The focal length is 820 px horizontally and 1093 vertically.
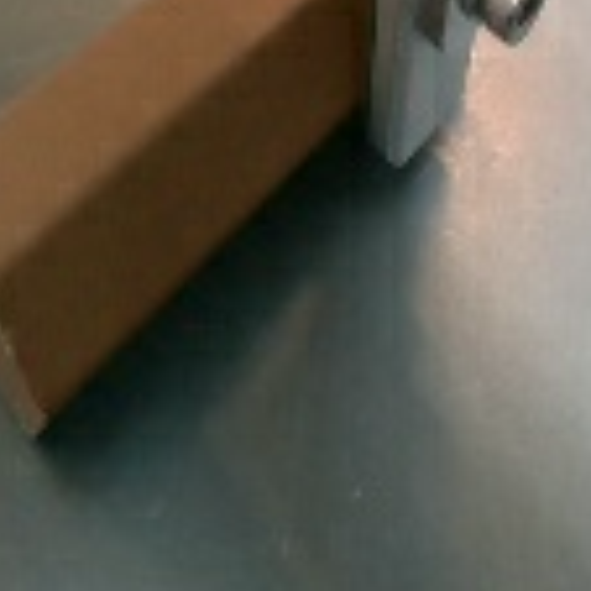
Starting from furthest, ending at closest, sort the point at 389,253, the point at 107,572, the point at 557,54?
1. the point at 557,54
2. the point at 389,253
3. the point at 107,572

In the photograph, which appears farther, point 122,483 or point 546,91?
point 546,91

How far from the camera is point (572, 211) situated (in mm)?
143

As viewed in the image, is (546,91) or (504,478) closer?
(504,478)

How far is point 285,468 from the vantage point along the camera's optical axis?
0.120 metres

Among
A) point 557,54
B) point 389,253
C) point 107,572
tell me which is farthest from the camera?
point 557,54

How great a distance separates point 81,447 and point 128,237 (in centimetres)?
2.4

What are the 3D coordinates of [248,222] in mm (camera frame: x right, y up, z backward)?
(-8, 10, -139)

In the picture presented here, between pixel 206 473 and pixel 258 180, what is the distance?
0.039m

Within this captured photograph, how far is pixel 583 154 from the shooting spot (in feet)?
0.487

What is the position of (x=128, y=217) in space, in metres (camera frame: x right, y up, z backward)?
(-0.024, 0.009, -0.118)

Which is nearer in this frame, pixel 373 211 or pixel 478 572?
pixel 478 572

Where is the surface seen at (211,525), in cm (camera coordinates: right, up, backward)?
(-1.2, -2.4, -11.6)

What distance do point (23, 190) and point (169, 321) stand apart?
3.0 cm

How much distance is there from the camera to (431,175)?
0.145 metres

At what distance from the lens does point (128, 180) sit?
115mm

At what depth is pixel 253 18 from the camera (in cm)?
12.6

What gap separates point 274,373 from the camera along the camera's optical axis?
0.416 ft

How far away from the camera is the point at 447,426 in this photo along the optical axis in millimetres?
124

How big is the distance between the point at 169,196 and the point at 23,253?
24mm

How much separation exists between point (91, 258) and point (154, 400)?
0.019 meters

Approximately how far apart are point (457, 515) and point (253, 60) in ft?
0.193

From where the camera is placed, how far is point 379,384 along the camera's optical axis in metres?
0.127
